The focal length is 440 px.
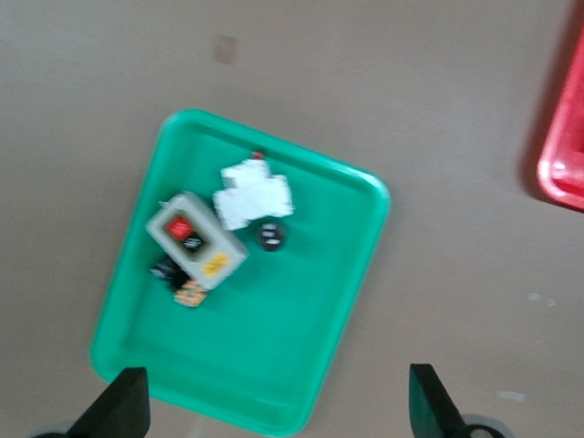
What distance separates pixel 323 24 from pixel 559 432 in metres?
0.58

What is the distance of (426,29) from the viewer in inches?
18.98

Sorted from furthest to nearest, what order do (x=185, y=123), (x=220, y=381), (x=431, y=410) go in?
(x=220, y=381), (x=185, y=123), (x=431, y=410)

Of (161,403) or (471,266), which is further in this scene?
(161,403)

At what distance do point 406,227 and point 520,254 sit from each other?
0.465 feet

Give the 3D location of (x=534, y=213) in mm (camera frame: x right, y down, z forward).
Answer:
(286, -6, 508)

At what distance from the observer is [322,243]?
51.7 cm

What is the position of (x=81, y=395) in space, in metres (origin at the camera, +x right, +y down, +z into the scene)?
(-0.260, 0.218, 0.559)

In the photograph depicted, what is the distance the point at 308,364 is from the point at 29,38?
49.1cm

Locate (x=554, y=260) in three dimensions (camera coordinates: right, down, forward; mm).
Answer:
(315, 50, 515)

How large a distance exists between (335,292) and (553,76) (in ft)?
1.15

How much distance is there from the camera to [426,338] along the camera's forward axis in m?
0.53

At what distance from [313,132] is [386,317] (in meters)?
0.24

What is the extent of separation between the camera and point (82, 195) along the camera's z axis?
1.714ft

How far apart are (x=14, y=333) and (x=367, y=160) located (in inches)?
18.68

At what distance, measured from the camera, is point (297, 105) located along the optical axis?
1.637 ft

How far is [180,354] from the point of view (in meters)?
0.54

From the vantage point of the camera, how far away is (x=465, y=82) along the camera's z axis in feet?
1.60

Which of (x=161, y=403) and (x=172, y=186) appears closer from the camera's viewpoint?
(x=172, y=186)

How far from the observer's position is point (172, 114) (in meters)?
0.51

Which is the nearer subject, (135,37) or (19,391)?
(135,37)

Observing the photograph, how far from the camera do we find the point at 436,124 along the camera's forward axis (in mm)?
497

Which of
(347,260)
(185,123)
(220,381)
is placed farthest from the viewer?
(220,381)
